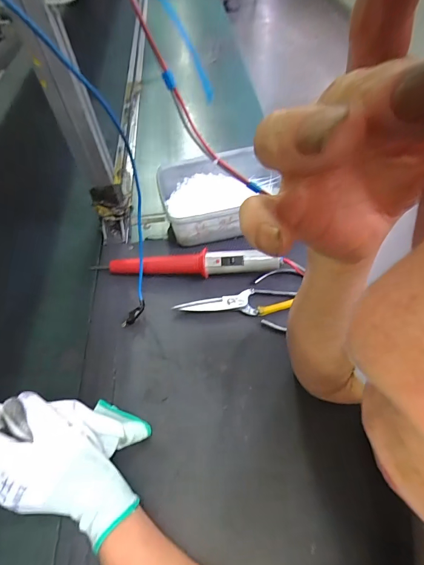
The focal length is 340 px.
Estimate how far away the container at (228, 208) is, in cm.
56.5
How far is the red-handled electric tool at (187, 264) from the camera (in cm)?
49.5
